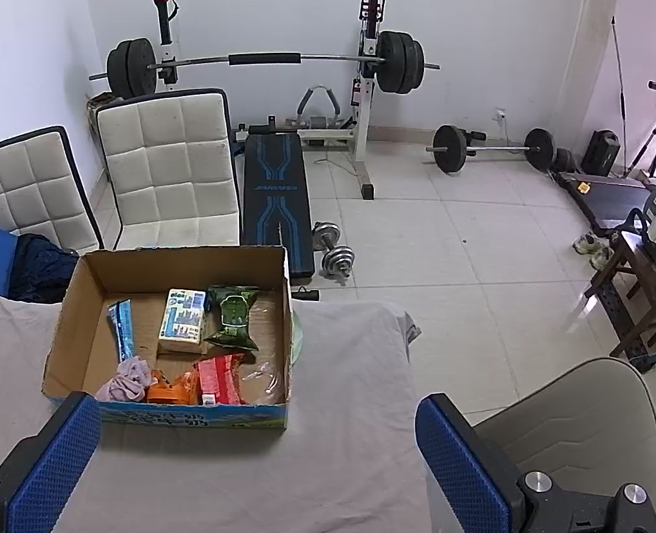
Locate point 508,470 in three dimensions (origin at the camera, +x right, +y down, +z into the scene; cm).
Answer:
(4.4, 4.6, 7.8)

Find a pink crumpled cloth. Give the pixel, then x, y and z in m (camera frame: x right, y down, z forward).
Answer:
(129,379), at (-0.264, 0.154, 0.473)

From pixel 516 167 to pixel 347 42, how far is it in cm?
138.6

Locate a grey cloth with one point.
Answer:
[209, 524]

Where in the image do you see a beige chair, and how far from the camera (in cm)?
(563, 427), 58.3 cm

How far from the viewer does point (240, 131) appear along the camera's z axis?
80.89 inches

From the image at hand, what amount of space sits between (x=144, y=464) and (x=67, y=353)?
0.196 m

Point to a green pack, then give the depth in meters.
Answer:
[234, 316], 0.561 meters

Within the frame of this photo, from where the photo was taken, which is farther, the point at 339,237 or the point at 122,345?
the point at 339,237

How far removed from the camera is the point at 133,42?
1.435 metres

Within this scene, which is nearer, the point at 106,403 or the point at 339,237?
the point at 106,403

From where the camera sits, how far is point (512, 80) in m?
2.132

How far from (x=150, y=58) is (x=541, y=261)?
7.067ft

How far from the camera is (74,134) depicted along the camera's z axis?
1556mm

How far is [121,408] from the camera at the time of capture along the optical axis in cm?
42.0

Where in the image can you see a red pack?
(218,379)

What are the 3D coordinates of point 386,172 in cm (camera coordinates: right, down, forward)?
(33.9, -52.8, 219.3)

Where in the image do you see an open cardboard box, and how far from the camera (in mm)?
(73, 324), 500 mm

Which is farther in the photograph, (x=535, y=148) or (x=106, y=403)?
(x=535, y=148)

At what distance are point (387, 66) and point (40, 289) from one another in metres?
1.666

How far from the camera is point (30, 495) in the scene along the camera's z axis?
56 millimetres

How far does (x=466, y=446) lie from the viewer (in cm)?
8.8

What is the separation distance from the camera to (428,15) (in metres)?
1.795
